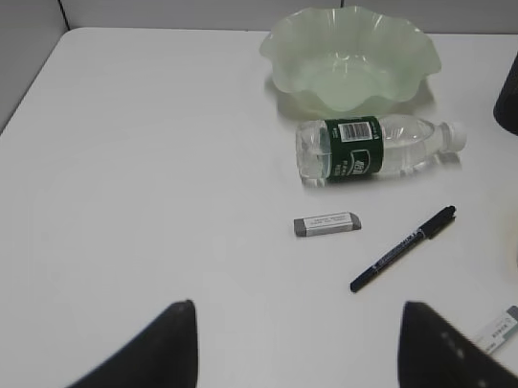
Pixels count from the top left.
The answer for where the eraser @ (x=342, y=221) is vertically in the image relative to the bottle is down.
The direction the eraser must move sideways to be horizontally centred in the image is left.
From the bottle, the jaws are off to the left as seen in the photo.
